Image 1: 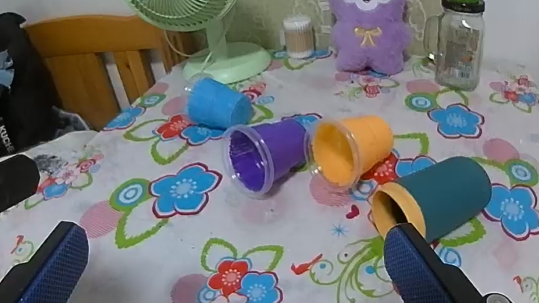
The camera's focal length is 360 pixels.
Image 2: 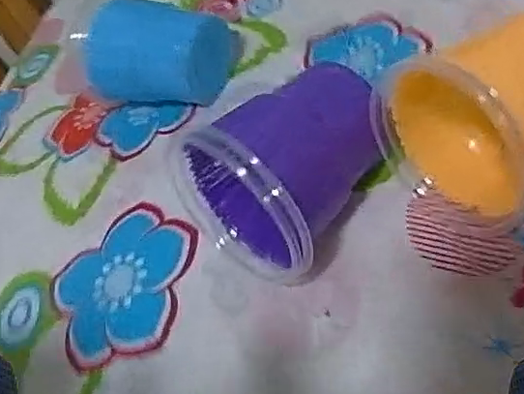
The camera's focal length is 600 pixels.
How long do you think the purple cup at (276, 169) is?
Estimated 8.9cm.
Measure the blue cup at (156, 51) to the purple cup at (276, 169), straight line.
I get 14.4cm.
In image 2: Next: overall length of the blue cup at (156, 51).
About 9.3cm.
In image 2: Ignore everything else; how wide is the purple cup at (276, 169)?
roughly 5.9cm
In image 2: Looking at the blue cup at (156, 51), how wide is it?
Close to 6.2cm.
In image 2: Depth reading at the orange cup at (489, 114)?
It's about 19.9cm away.
